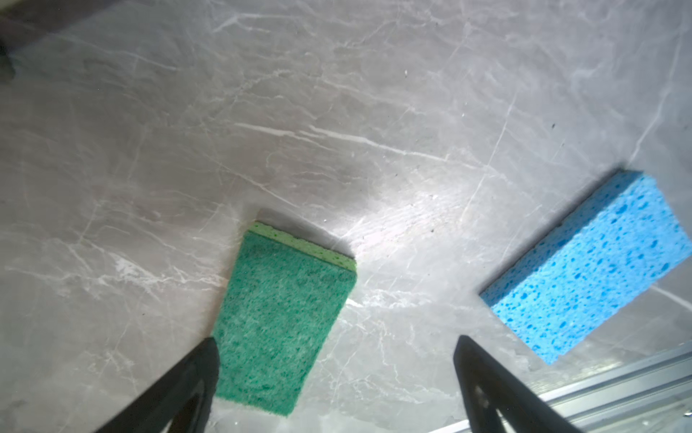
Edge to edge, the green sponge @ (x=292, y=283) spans 6.8 cm.
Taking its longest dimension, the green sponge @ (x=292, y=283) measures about 11.7 cm.
